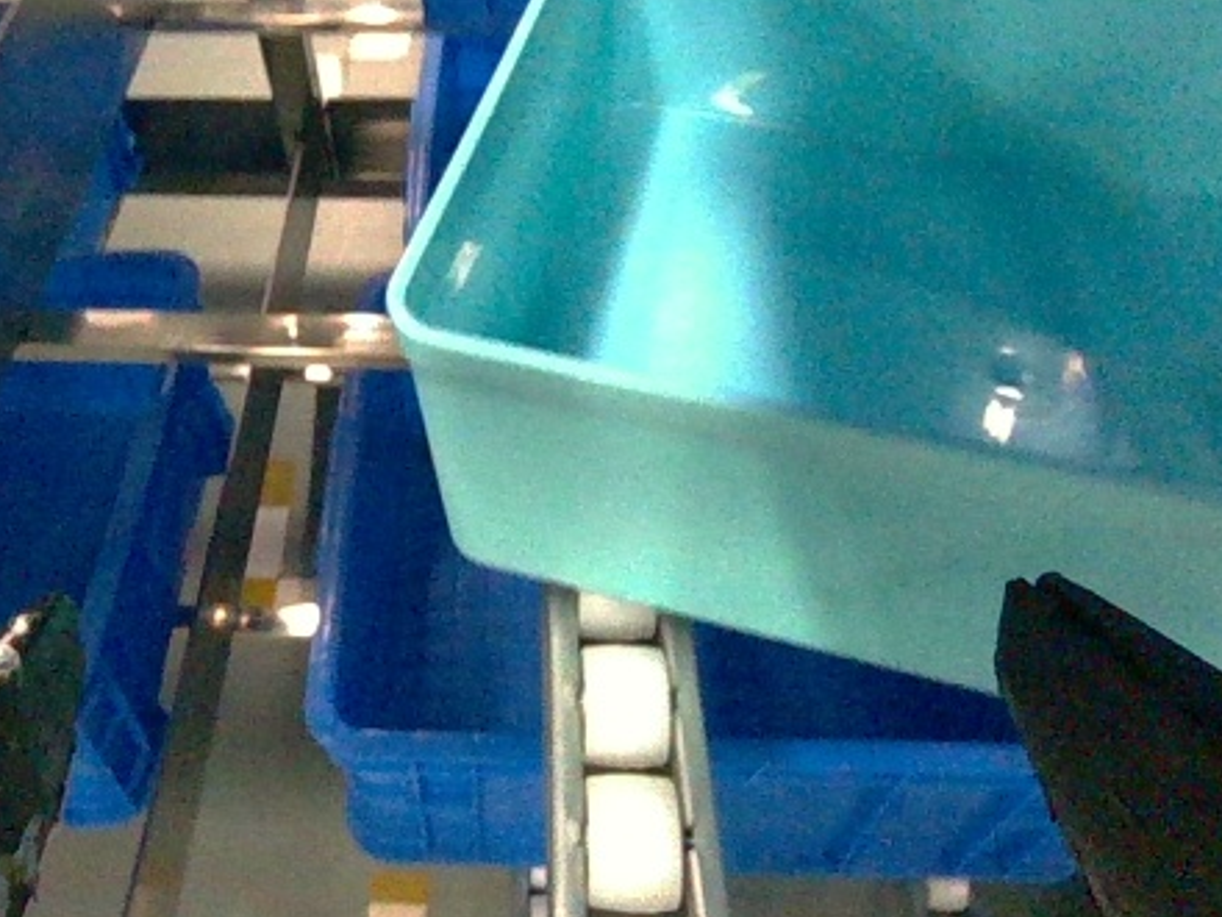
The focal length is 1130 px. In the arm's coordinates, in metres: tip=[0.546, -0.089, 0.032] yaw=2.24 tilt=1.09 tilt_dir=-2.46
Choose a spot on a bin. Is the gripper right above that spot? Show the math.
Bin: at (873, 268)
Going straight down, the gripper lands at: (537, 897)
Error right in the picture: about 0.125 m
Error up in the picture: about 0.193 m
Picture right, in the arm's axes = (cos(yaw), sin(yaw)) = (cos(2.24), sin(2.24)) = (-0.620, 0.784)
Picture up, in the arm's axes = (-sin(yaw), cos(yaw)) = (-0.784, -0.620)
Move = error right * picture right + error up * picture up = 0.125 * (-0.620, 0.784) + 0.193 * (-0.784, -0.620) = (-0.229, -0.022) m
New position = tip + move = (0.546, -0.089) + (-0.229, -0.022) = (0.317, -0.111) m
Length of the move = sqrt((-0.229)^2 + (-0.022)^2) = 0.230 m
Lined up (within 0.02 m)? 0.230 >= 0.02, so no
